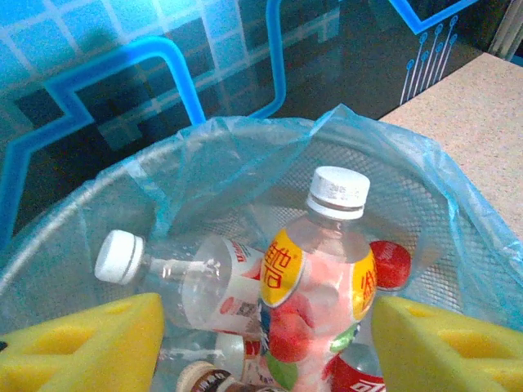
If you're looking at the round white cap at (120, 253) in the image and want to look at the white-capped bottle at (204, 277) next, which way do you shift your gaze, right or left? right
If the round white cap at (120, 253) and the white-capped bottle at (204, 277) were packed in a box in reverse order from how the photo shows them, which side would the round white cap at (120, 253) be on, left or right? right
